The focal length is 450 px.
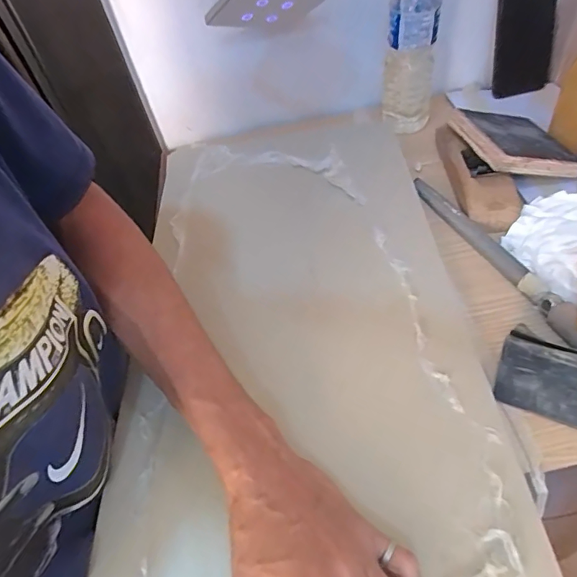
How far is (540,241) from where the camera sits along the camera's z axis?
0.464m

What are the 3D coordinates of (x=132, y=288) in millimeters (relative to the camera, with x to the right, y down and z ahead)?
(-116, -1, 339)

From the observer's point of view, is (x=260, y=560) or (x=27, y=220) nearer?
(x=27, y=220)

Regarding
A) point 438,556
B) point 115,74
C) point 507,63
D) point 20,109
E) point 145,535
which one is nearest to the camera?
point 20,109

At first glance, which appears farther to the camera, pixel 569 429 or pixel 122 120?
pixel 122 120

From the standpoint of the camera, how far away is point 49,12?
0.487 m

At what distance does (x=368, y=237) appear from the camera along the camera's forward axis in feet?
1.563

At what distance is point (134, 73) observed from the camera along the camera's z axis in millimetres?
570

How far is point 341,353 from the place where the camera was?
0.406 meters

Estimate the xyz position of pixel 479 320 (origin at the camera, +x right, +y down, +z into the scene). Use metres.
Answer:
(0.179, 0.029, 0.423)

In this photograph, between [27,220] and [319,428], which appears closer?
[27,220]

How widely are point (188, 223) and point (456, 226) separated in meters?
0.303

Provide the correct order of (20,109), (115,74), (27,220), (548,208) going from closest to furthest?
(27,220)
(20,109)
(548,208)
(115,74)

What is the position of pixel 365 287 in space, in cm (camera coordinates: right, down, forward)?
(7.6, -0.2, 44.3)

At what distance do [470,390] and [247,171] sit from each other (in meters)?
0.361

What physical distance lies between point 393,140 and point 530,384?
0.356 metres

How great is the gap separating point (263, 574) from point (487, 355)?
0.250 m

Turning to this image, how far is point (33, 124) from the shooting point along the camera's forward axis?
0.919 feet

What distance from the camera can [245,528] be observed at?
0.291 meters

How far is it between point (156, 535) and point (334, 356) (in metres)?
0.188

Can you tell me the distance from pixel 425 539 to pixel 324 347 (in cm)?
16.2

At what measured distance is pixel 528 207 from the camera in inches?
19.28

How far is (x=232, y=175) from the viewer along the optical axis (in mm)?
559
